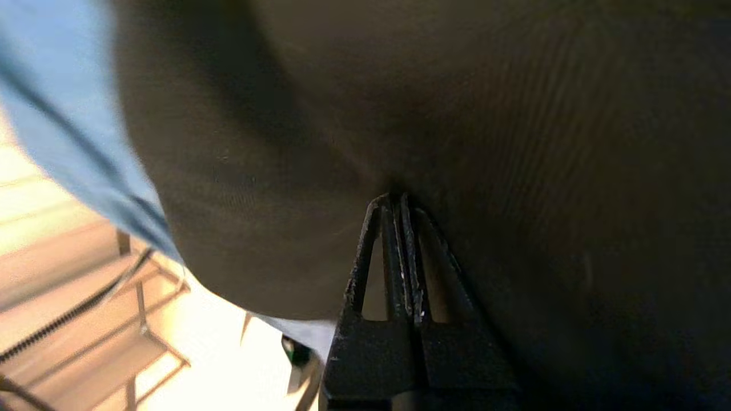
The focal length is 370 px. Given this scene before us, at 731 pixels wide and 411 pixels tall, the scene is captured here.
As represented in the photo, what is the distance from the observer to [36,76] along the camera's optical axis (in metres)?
0.273

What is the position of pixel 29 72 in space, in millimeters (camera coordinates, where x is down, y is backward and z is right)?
(-103, -275, -254)

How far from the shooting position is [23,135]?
0.313 meters

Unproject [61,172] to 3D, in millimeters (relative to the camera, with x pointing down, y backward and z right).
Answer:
(-32, -319, -266)

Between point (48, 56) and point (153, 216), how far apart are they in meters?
0.131

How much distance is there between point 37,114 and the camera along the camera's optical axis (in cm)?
29.4

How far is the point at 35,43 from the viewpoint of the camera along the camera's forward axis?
25.6 cm

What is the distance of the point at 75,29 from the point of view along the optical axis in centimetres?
22.9

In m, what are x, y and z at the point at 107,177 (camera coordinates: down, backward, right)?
(-0.025, -0.293, -0.207)

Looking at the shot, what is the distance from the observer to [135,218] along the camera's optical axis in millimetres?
305

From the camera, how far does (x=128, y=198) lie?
29.5 cm

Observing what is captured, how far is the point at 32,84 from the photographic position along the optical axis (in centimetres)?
28.1

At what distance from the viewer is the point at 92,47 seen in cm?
22.7
